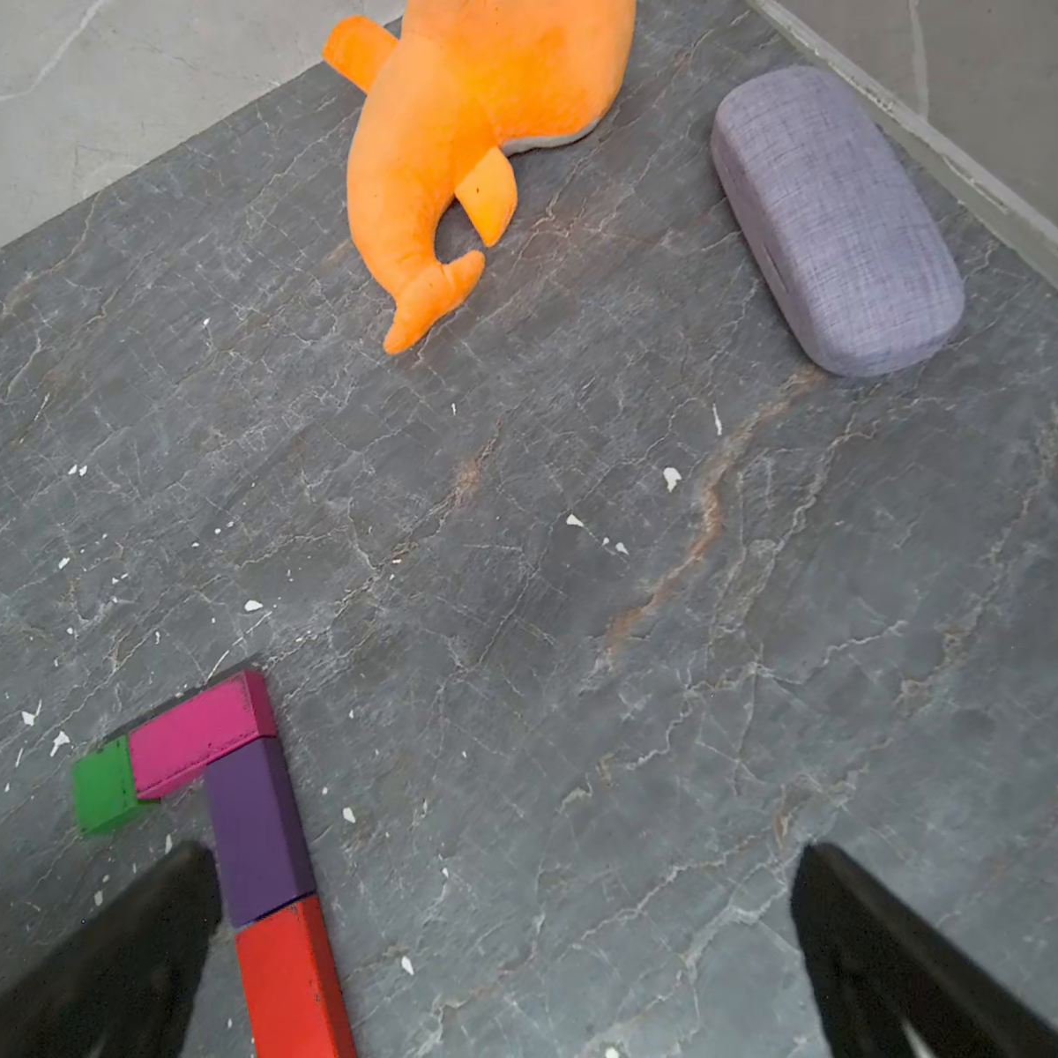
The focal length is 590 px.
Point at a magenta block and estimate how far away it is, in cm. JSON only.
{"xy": [225, 718], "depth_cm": 25.7}
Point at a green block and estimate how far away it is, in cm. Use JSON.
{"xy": [108, 802], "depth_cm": 25.5}
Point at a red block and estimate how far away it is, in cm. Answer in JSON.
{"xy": [290, 979], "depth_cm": 22.0}
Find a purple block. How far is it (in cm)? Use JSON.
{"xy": [266, 875], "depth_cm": 23.3}
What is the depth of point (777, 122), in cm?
27.1
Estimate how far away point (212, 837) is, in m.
0.257
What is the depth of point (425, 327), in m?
0.311
